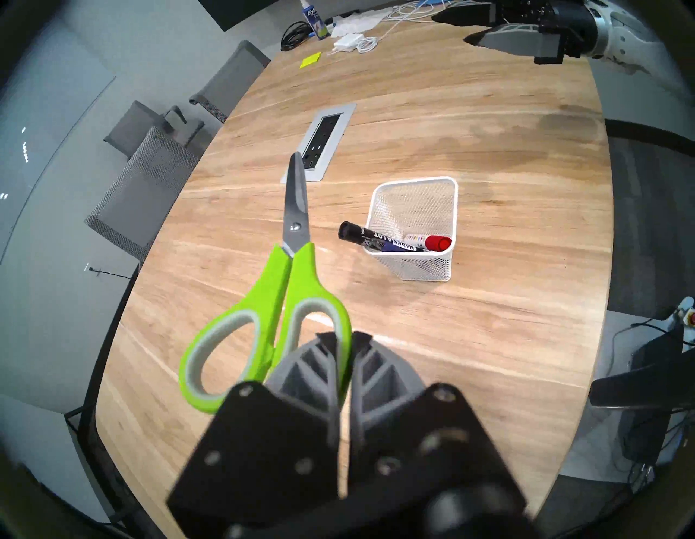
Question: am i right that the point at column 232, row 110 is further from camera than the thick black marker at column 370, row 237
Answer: Yep.

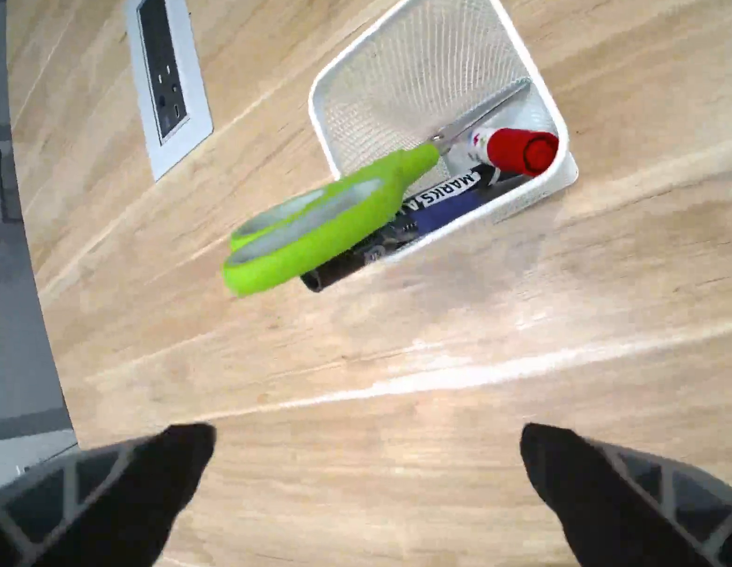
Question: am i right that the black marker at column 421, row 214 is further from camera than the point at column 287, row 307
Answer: Nope.

